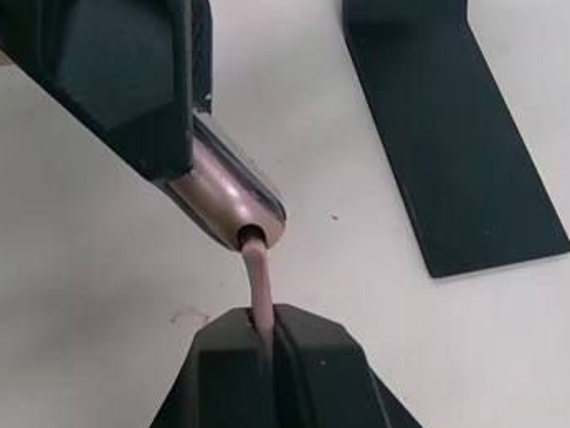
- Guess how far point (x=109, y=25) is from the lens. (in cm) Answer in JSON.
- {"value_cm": 7.4}
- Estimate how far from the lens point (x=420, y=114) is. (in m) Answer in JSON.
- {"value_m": 0.240}
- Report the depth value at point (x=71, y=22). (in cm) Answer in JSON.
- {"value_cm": 7.3}
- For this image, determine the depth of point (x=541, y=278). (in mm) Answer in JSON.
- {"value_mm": 231}
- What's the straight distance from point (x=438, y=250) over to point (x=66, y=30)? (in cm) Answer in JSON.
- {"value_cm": 16.6}
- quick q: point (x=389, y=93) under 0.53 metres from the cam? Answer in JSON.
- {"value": true}
